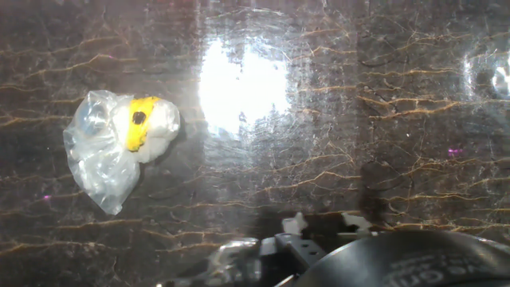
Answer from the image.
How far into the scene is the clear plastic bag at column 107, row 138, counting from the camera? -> Close to 38 centimetres.
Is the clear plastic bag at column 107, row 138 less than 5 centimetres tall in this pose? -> no
